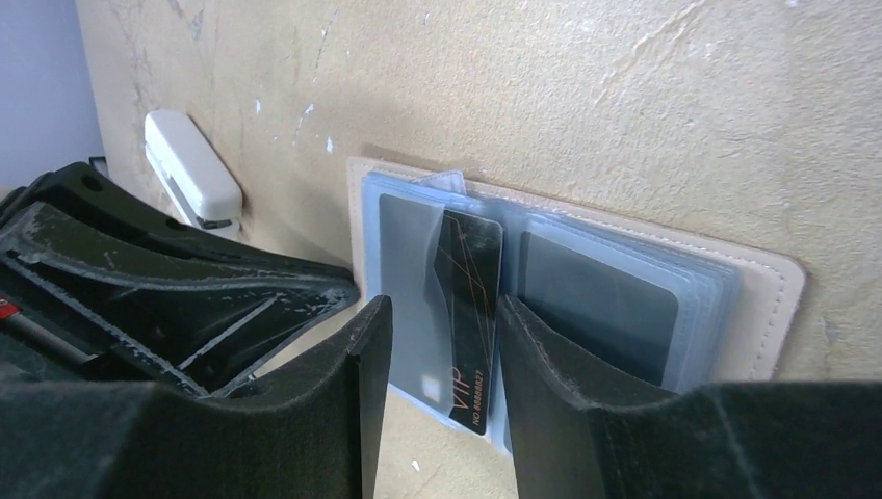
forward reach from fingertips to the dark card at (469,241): 0.014 metres
